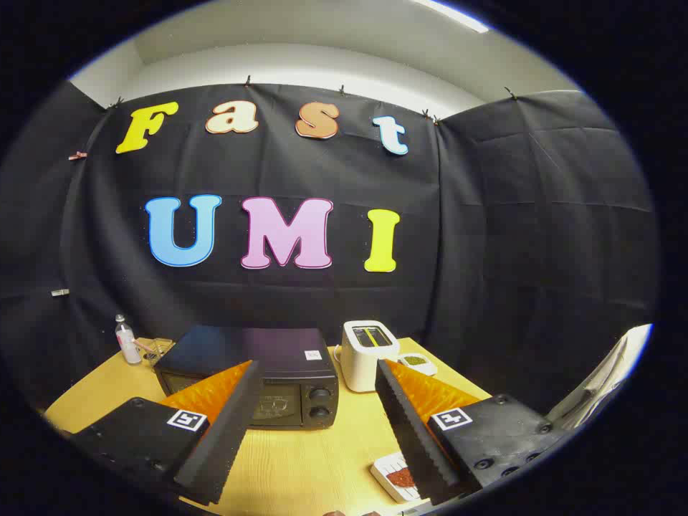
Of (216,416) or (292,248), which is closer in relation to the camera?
(216,416)

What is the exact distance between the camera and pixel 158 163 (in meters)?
0.668

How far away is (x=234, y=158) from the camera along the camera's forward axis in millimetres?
795

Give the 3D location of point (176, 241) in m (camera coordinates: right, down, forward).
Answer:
(-0.622, -0.081, 0.719)

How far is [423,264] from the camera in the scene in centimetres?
107.9

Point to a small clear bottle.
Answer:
(125,340)

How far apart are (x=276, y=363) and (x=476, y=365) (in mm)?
1018

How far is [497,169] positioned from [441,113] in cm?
60.2

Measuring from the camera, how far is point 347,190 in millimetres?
955

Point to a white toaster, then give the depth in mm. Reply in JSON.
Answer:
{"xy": [367, 354], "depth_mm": 478}

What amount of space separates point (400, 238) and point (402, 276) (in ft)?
0.638

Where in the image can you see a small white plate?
[384, 469]

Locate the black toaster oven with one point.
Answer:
(261, 377)

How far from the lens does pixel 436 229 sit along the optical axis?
111.1 cm

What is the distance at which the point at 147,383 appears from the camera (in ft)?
1.194

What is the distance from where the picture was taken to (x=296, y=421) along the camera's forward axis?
31.5 cm

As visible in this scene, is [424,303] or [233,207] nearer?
[233,207]

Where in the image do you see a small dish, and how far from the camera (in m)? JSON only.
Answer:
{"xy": [419, 363], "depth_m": 0.606}

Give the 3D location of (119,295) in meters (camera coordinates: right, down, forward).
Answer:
(-0.863, 0.158, 0.583)

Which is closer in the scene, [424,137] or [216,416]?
[216,416]

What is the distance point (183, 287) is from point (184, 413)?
851mm

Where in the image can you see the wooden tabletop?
(296,459)

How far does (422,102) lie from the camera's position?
1067 mm
